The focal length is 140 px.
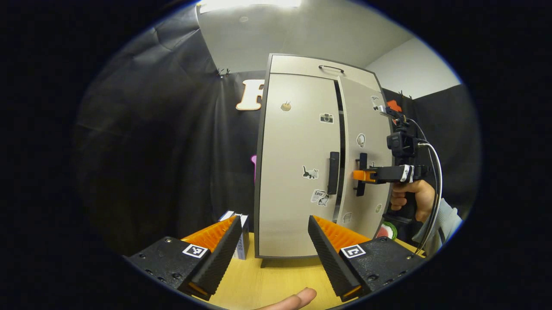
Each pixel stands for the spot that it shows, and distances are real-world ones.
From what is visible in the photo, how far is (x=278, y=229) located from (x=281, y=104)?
1.579 ft

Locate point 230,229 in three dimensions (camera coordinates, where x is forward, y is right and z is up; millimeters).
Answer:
(112, -44, -79)

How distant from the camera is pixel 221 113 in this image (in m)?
0.904

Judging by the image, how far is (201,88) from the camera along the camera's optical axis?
0.663 m

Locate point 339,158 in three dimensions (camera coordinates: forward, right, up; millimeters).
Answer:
(387, 192, -4)

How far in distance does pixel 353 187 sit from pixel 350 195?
0.030 m

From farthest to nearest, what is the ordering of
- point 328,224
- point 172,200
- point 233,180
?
point 233,180 → point 172,200 → point 328,224

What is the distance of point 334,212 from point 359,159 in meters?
0.221

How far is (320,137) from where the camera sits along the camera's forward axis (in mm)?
427

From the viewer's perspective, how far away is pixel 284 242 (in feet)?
1.354

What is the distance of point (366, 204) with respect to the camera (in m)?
0.394

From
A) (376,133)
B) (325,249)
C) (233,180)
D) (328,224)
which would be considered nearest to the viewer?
(325,249)

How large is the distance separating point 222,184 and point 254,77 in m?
0.971

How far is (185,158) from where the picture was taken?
0.639 meters

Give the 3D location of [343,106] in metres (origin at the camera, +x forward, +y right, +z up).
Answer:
(0.393, 0.227, 0.193)

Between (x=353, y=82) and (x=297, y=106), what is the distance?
0.929 ft

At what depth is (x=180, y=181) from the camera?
0.595m

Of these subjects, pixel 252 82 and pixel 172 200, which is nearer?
pixel 172 200

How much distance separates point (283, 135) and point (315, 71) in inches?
14.00

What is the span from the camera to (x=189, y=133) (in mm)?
656

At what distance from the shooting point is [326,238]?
9.0 centimetres

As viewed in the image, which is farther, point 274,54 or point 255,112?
point 255,112
